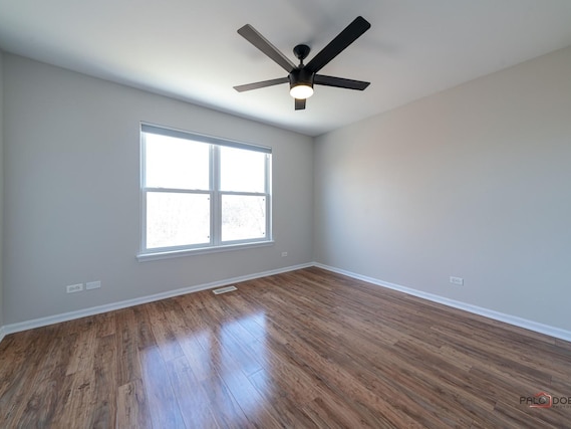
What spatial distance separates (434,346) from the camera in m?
2.03

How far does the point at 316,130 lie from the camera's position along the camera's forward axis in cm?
446

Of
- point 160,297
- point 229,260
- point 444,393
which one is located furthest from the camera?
point 229,260

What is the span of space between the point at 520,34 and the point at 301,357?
3413 mm

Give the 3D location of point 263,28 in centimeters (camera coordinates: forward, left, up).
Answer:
(196, 18, 160)

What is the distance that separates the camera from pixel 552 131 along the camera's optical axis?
213 cm

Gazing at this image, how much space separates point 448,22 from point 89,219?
4084 mm

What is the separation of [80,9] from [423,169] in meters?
3.87

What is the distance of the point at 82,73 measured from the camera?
8.86ft

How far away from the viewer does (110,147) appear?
2.86m

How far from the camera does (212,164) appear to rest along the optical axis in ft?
12.0

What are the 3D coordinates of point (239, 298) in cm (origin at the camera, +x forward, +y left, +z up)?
(319, 63, -117)

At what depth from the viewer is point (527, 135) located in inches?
89.0

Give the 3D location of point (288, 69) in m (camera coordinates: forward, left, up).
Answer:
(1.94, -0.03, 1.24)

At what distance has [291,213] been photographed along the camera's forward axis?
4.61 metres

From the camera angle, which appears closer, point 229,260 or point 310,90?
point 310,90

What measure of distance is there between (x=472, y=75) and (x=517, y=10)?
919mm

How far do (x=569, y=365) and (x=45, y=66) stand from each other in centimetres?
563

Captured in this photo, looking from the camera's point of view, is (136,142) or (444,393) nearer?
(444,393)

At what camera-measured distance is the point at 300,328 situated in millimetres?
2405

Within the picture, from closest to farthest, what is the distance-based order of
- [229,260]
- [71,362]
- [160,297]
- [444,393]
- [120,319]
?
[444,393], [71,362], [120,319], [160,297], [229,260]

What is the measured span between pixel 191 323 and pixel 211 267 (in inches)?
45.0

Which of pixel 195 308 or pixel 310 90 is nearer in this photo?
pixel 310 90
